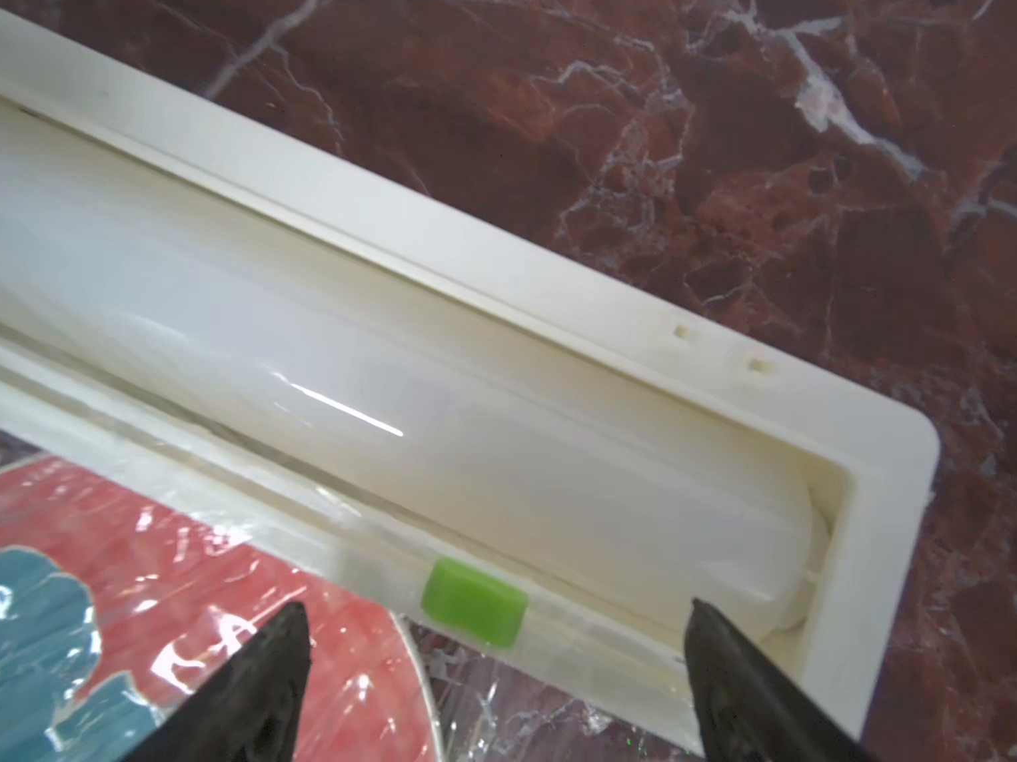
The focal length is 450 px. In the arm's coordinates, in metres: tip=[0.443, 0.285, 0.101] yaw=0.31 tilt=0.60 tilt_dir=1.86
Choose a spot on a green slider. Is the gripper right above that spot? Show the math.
Green slider: at (475, 609)
Where the gripper would land: (496, 610)
Gap right in the image ~ -0.005 m
Gap up in the image ~ 0.001 m
Image right, in the arm's axes = (cos(yaw), sin(yaw)) = (cos(0.31), sin(0.31)) = (0.952, 0.305)
Image up, in the arm's axes = (-sin(yaw), cos(yaw)) = (-0.305, 0.952)
Move = gap right * image right + gap up * image up = -0.005 * (0.952, 0.305) + 0.001 * (-0.305, 0.952) = (-0.005, -0.001) m
New position = tip + move = (0.443, 0.285) + (-0.005, -0.001) = (0.438, 0.284) m
Distance to move = sqrt((-0.005)**2 + (-0.001)**2) = 0.005 m
Lined up (within 0.02 m)? 0.005 < 0.02, so yes
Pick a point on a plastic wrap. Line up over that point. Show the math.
Plastic wrap: at (201, 559)
Where the gripper would land: (496, 610)
Gap right in the image ~ -0.107 m
Gap up in the image ~ -0.007 m (measured in the arm's xy plane; from this camera angle, the point appears above the landing spot)
Image right, in the arm's axes = (cos(yaw), sin(yaw)) = (cos(0.31), sin(0.31)) = (0.952, 0.305)
Image up, in the arm's axes = (-sin(yaw), cos(yaw)) = (-0.305, 0.952)
Move = gap right * image right + gap up * image up = -0.107 * (0.952, 0.305) + (-0.007) * (-0.305, 0.952) = (-0.100, -0.039) m
New position = tip + move = (0.443, 0.285) + (-0.100, -0.039) = (0.343, 0.246) m
Distance to move = sqrt((-0.100)**2 + (-0.039)**2) = 0.107 m
Lined up before moving (within 0.02 m)? 0.107 >= 0.02, so no
